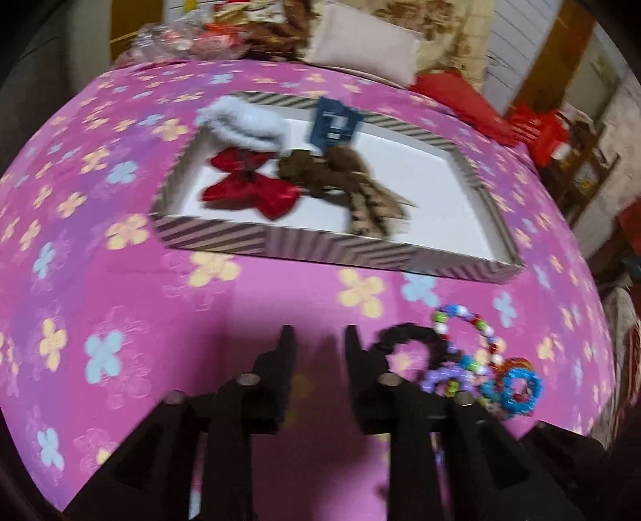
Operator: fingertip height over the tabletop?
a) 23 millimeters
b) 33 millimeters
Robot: a
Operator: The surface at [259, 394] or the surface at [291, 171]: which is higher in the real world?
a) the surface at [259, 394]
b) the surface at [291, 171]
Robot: a
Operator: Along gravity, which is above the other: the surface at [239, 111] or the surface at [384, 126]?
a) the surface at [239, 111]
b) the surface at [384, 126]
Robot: a
